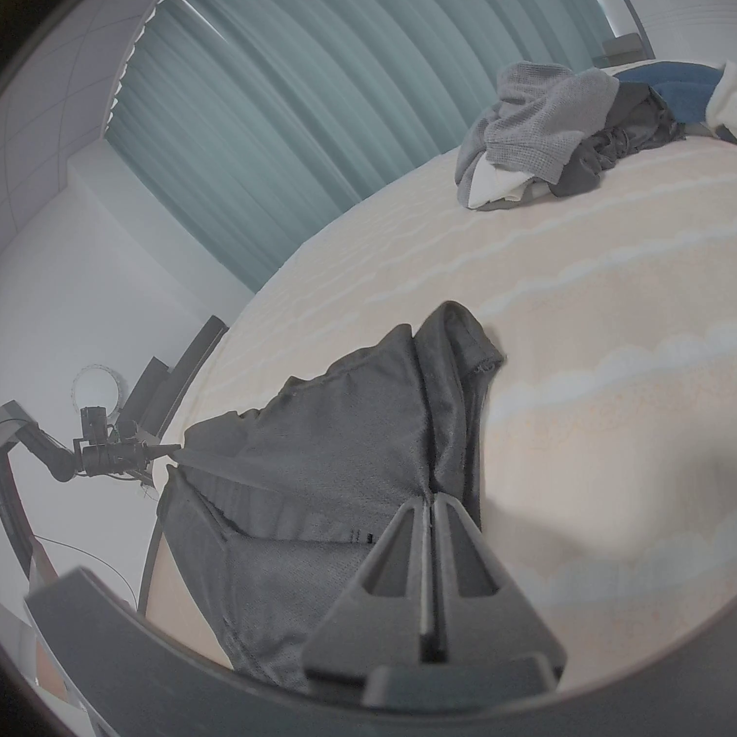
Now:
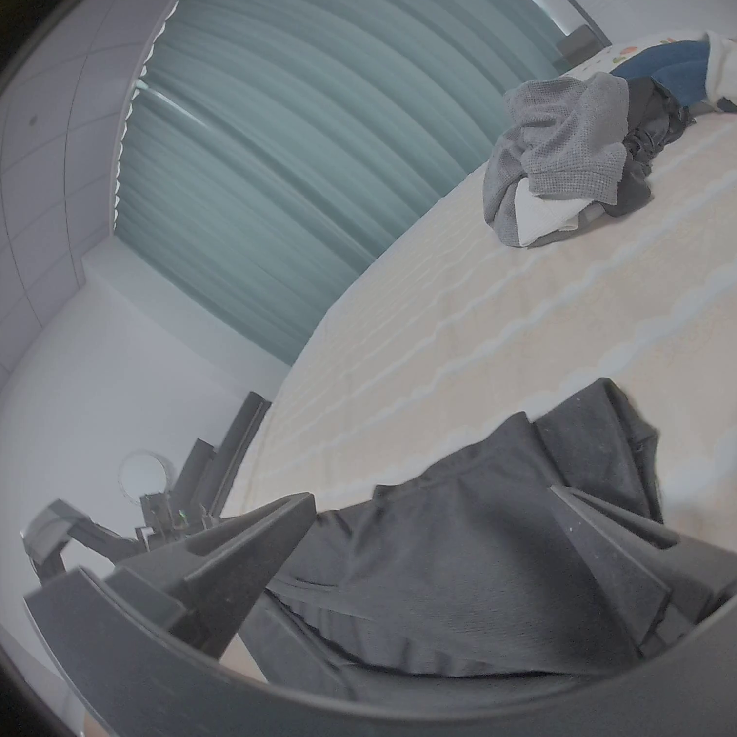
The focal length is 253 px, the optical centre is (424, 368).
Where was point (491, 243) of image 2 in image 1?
[453, 202]
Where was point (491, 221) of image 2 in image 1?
[458, 182]
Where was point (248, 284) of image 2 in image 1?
[228, 203]
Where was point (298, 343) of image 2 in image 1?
[268, 273]
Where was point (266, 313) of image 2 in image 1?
[241, 236]
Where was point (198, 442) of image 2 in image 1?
[154, 360]
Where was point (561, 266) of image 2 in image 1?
[493, 229]
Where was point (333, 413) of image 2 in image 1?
[280, 334]
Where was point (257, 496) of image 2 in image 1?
[199, 409]
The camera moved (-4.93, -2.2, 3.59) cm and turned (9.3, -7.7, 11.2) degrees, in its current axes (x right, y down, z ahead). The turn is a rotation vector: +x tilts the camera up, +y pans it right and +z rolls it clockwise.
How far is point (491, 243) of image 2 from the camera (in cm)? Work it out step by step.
Match in image 1: (453, 202)
Lens distortion: too large to triangulate
Estimated depth: about 33.8 cm
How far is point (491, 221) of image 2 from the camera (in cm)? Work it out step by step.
Match in image 1: (458, 182)
Lens distortion: too large to triangulate
Estimated depth: about 33.8 cm
